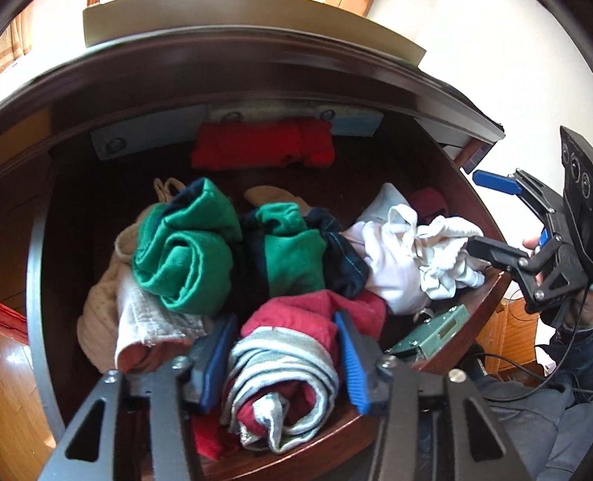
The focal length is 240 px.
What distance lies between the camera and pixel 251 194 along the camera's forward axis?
8.32 inches

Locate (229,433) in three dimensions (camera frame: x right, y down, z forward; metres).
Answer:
(-0.028, 0.083, 0.076)

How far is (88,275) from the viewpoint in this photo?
133 mm

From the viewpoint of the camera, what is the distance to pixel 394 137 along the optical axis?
0.315m

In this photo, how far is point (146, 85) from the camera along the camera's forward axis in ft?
0.327

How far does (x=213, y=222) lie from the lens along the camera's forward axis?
0.121 m

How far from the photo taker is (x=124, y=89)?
9.3cm

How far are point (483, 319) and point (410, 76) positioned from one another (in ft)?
0.724

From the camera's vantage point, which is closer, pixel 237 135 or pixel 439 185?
pixel 237 135

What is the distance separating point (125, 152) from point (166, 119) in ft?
0.207

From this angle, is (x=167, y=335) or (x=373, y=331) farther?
(x=373, y=331)

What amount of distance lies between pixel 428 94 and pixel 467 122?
0.523 ft

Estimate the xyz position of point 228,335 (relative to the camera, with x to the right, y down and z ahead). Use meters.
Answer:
(-0.030, 0.043, 0.099)

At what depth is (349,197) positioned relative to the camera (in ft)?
0.883

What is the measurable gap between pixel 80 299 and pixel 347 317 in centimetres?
17.1

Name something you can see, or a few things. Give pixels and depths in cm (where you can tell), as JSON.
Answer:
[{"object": "metal lock plate", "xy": [432, 333]}, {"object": "dark wooden drawer", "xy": [36, 262]}, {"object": "grey striped waistband", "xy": [287, 364], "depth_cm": 8.3}]

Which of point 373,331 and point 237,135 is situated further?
point 237,135

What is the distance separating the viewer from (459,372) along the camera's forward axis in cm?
6.5
